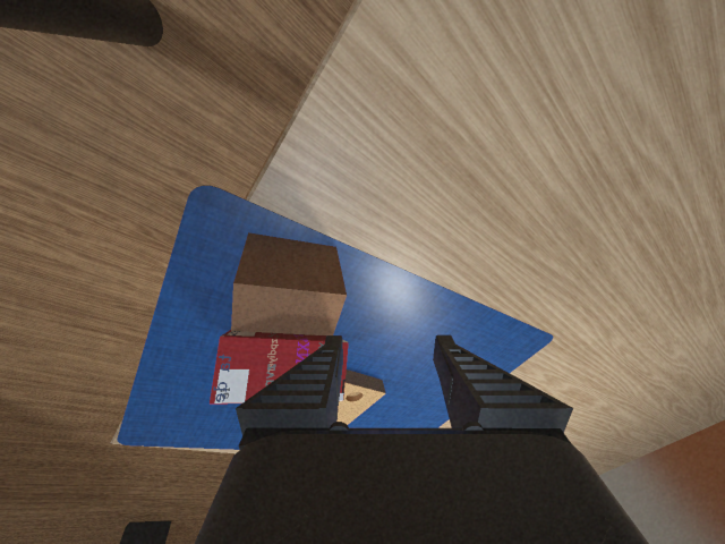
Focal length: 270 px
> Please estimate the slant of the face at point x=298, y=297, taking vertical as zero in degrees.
approximately 90 deg
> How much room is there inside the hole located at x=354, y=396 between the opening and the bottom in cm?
approximately 0.7 centimetres
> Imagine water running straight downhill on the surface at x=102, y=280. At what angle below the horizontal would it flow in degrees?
approximately 0 deg
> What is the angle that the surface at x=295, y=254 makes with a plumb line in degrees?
approximately 0 deg
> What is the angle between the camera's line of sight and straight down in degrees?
approximately 38 deg
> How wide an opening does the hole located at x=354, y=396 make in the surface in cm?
approximately 2.1 centimetres
